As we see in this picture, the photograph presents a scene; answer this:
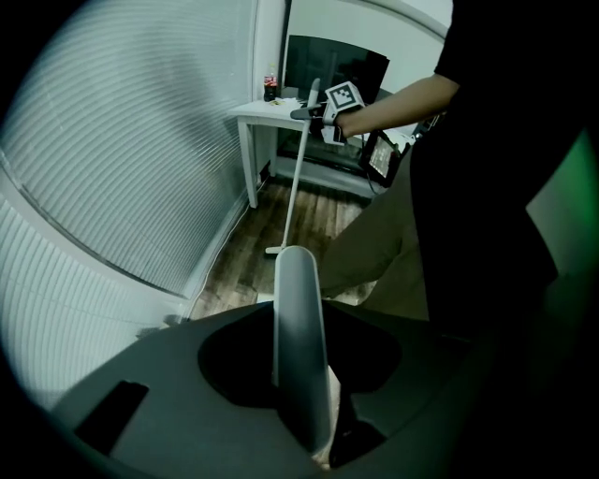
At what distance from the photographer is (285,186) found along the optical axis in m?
1.335

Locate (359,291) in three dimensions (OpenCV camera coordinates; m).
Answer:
(0.434, 0.381, 0.904)

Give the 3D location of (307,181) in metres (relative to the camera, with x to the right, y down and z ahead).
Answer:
(0.101, -0.580, 1.419)

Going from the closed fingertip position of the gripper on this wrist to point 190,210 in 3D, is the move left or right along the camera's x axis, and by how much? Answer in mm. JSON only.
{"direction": "left", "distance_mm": 541}

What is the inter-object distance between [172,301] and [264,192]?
1.081m

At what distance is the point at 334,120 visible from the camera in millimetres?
285

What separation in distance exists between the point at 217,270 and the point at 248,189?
23.96 inches

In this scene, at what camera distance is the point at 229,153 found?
0.758 meters

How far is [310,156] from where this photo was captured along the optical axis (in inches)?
59.43

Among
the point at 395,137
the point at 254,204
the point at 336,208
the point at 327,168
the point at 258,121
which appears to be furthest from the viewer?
the point at 327,168

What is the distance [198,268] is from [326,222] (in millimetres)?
999

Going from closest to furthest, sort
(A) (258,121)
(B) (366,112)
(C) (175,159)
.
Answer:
1. (B) (366,112)
2. (C) (175,159)
3. (A) (258,121)

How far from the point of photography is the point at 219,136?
23.78 inches

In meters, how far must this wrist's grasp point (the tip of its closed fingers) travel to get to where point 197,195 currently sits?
0.771

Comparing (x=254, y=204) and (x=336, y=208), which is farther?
(x=336, y=208)

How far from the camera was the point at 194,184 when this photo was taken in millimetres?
568

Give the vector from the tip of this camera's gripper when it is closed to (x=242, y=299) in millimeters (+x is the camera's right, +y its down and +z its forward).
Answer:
(-334, 320, 656)

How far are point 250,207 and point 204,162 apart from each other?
0.573 m

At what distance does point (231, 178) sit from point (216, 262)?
1.910 feet

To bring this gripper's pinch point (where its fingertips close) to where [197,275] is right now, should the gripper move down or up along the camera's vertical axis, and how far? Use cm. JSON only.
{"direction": "down", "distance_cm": 18.0}

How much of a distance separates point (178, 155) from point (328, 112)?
1.876 feet

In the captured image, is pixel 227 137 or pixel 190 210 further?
pixel 227 137

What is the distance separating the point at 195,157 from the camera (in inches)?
20.12

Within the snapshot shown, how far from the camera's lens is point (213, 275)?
80.4 cm

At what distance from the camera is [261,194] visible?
4.040 ft

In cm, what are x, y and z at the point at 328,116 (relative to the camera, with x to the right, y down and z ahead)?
(7.4, -29.5, 27.8)

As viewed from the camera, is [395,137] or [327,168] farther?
[327,168]
